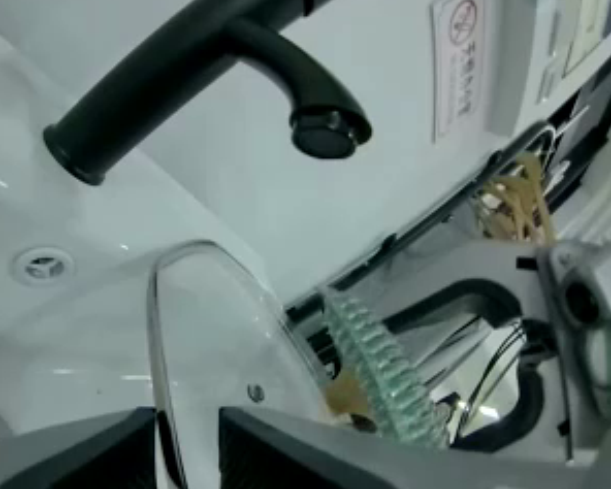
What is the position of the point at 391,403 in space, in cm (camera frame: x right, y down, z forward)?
(3.7, 6.2, 12.2)

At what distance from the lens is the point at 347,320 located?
0.12 meters

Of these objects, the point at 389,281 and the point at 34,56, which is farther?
the point at 389,281

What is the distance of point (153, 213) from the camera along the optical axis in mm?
203

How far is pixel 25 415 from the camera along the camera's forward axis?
0.13 meters

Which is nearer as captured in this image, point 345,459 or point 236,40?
point 345,459

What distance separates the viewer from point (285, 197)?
429 millimetres

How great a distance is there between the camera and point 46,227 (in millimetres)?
110

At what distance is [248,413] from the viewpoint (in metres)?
0.10

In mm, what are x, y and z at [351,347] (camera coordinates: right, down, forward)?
(18, 37, 115)

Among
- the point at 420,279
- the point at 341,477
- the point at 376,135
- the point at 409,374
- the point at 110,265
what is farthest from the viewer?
the point at 420,279

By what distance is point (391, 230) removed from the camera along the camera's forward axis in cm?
68.1

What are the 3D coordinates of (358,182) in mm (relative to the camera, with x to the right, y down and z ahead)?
(83, -95, 506)

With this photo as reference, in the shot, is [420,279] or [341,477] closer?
[341,477]

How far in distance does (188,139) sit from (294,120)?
208 millimetres

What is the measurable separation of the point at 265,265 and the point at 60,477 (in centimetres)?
47.9

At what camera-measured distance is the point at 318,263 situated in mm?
614

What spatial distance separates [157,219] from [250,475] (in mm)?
174

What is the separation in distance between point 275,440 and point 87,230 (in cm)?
13.0

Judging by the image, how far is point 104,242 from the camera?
141mm

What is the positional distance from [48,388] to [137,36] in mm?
275

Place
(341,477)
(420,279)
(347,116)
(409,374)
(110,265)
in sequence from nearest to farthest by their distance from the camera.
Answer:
(341,477), (347,116), (409,374), (110,265), (420,279)

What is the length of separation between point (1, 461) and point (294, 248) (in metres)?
0.50
